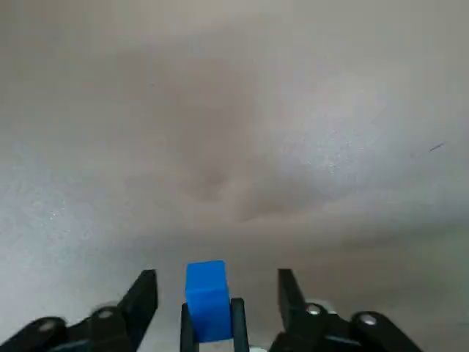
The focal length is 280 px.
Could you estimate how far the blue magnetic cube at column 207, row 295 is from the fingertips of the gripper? 1.2 in
